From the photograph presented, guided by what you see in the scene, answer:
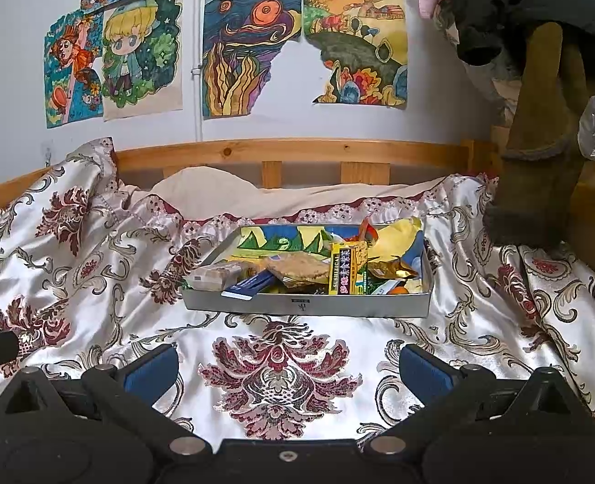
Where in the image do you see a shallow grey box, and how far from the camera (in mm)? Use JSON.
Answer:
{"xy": [308, 305], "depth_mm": 436}

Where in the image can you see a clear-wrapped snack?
(212,276)

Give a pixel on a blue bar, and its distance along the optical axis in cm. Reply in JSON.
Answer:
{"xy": [251, 286], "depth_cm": 46.6}

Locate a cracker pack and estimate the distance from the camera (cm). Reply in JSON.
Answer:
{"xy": [299, 269], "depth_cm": 48.1}

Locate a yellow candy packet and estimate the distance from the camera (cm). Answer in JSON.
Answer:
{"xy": [347, 269], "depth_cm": 46.3}

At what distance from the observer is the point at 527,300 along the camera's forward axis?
35.8 centimetres

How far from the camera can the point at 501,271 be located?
41.5 cm

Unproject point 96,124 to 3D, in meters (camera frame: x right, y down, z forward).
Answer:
(-0.592, -0.359, 0.847)

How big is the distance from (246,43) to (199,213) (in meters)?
0.455

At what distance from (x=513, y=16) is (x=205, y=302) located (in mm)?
648

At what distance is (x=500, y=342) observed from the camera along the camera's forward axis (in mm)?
356

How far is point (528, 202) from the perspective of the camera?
0.404 m

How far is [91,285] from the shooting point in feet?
1.493

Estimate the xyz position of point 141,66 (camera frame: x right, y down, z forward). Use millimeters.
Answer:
(-426, -495, 786)

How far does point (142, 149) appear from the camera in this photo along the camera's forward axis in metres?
0.818

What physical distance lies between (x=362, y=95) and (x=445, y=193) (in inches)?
13.20

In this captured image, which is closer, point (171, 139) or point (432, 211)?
point (432, 211)

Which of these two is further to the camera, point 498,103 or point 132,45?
point 132,45

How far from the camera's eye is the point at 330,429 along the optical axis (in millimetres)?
280

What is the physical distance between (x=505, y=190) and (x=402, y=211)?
10.64 inches

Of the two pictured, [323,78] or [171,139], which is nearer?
[323,78]

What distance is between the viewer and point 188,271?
1.929 feet
